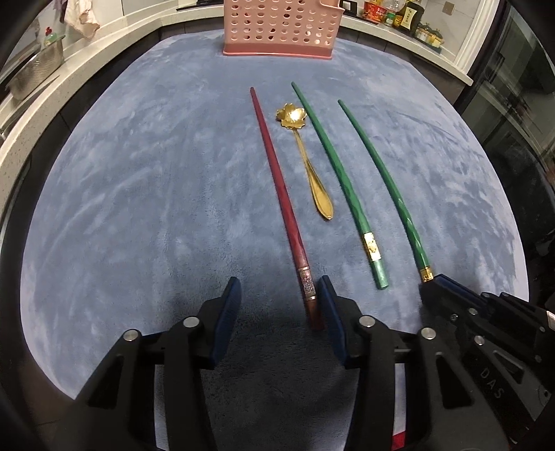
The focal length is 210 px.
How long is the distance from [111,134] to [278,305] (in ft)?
0.795

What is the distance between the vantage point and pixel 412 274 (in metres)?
0.133

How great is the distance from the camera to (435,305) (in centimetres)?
10.9

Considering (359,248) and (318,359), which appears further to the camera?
(359,248)

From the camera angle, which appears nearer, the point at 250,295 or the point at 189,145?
the point at 250,295

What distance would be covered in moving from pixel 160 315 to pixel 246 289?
5.8 centimetres

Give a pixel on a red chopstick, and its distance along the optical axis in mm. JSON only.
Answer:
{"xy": [277, 187], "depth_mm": 149}

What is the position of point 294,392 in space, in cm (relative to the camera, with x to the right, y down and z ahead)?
(1.0, 9.8, 9.7)

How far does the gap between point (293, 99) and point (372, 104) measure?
107 mm

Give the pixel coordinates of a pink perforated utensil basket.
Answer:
[281, 27]

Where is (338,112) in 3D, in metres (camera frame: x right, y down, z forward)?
(0.066, -0.122, 0.202)

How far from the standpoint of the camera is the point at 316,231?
0.462 ft

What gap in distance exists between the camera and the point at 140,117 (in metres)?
0.179

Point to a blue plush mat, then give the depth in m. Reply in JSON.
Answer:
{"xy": [145, 194], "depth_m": 0.140}

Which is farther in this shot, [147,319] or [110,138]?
[110,138]

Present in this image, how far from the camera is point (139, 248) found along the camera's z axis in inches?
4.85

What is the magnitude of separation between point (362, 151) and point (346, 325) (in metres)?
0.159

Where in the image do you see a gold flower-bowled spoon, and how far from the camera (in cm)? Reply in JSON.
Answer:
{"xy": [319, 194], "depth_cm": 15.2}

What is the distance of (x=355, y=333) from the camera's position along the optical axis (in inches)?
2.82

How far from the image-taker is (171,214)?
13.6 cm

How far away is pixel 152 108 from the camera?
185mm
